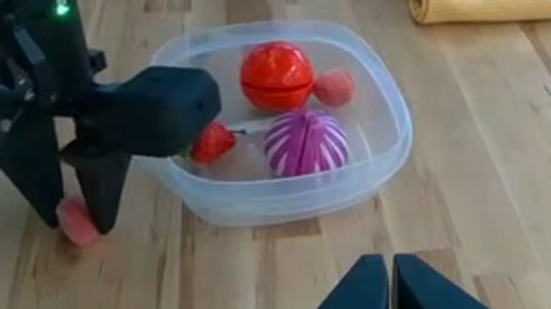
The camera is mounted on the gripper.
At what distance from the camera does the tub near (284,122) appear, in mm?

That's 396 mm.

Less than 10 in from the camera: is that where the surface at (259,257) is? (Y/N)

N

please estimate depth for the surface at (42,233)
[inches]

Depth: 14.8 in.

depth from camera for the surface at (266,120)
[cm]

Approximately 43.9 cm.

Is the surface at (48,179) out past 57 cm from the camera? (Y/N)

N

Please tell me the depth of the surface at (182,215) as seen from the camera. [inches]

I'd say 15.2 in.

